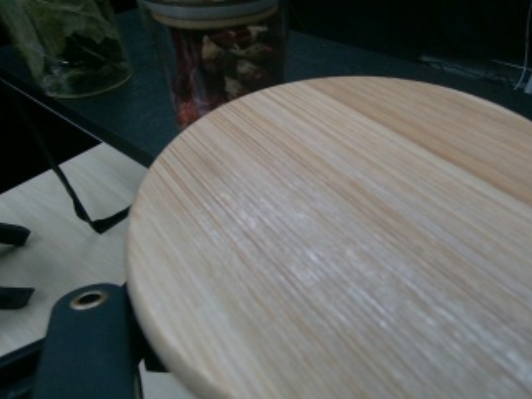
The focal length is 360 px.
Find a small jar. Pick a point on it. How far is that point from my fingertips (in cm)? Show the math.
Where the fingertips would meet: at (338, 226), depth ≈ 11.2 cm
Small jar: at (218, 37), depth ≈ 14.4 cm
Ahead = object depth − fingertip depth = 14.4 − 11.2 = 3.2 cm
Right of the fingertips ≈ -4.5 cm
Down from the fingertips ≈ -7.4 cm
Total distance = √(ahead² + right² + down²) = √(3.2² + (-4.5)² + (-7.4)²) = 9.2 cm
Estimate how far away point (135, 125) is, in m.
0.221
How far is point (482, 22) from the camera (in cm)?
197.9
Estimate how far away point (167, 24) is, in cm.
14.5
